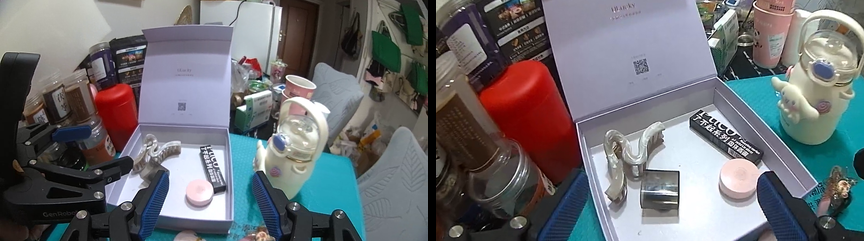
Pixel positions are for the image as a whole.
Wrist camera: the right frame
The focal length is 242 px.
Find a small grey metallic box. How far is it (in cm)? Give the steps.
Pixel: (660, 190)
Opposite edges: (640, 189), (679, 191)
Size in pixels = sqrt((679 - 640)^2 + (191 - 189)^2) = 39 px
True size ≈ 4.3 cm
Depth = focal length * true size / size in pixels = 242 * 4.3 / 39 = 26.7 cm
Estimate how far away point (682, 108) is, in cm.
37.3
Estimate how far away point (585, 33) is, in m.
0.30
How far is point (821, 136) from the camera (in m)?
0.30
